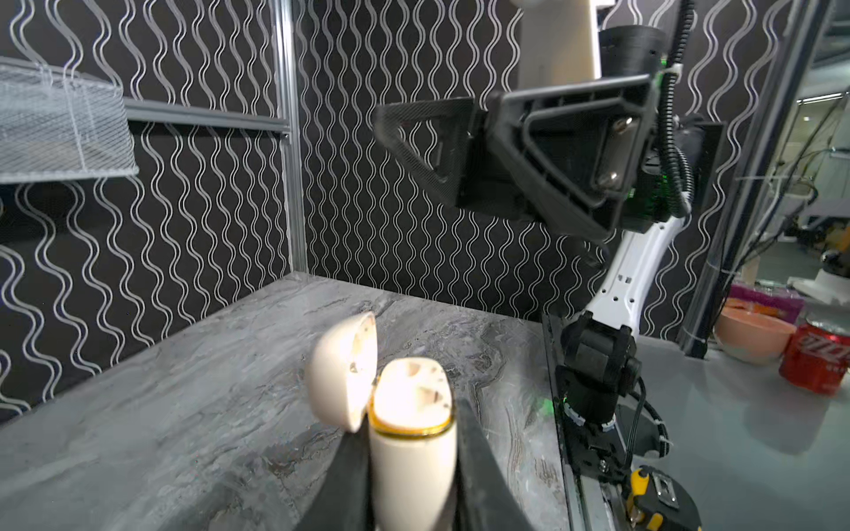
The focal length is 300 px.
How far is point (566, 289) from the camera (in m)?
0.71
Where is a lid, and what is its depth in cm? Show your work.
Location: (343, 362)
Edges: (312, 357), (375, 376)
Size in the image = √((375 − 312)² + (376 − 357)²) = 66 px
Actual size ≈ 1.8 cm
Distance from the camera = focal length × actual size / size in the image = 300 × 1.8 / 66 = 8.2 cm
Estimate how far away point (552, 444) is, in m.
0.42
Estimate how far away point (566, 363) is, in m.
0.42
